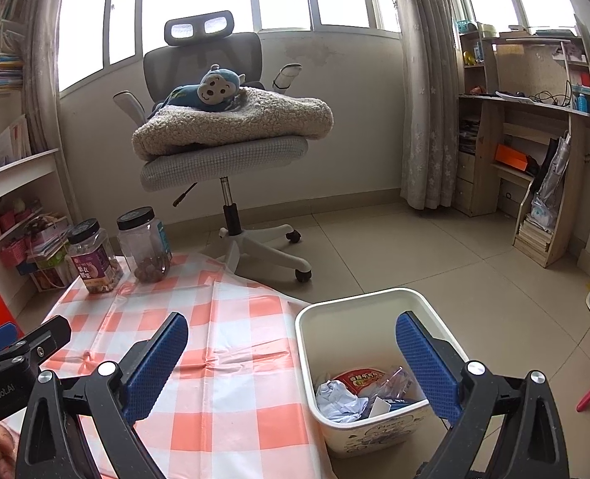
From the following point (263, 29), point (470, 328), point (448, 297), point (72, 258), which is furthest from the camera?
point (263, 29)

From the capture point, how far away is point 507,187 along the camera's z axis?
122.6 centimetres

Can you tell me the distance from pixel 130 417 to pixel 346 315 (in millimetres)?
402

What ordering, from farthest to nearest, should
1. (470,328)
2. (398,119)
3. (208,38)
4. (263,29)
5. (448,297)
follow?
(398,119), (263,29), (208,38), (448,297), (470,328)

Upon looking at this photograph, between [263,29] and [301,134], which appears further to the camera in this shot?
[263,29]

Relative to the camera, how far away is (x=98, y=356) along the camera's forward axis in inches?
12.57

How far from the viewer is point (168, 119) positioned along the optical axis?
1.754 ft

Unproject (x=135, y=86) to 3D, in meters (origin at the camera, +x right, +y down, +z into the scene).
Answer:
(-0.842, -0.819, 0.985)

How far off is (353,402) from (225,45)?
1.288m

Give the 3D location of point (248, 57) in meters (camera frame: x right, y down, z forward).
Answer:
(-0.193, -0.772, 0.870)

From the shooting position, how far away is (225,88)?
580mm

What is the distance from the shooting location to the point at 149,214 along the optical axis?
492 millimetres

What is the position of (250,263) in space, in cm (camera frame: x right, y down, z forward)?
(-18.7, 9.9, 105.8)

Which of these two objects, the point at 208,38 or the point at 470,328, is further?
the point at 208,38

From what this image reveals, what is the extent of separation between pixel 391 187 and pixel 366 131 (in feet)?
1.295

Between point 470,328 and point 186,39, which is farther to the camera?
point 186,39

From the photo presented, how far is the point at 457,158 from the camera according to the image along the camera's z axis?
120.8cm

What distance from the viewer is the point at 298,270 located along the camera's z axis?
0.885m

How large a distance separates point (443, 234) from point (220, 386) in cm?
119.9

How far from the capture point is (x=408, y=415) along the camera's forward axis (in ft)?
0.791

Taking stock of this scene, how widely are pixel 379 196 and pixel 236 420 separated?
1473 millimetres

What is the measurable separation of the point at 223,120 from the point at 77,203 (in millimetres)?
1209

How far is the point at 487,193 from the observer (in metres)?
1.214
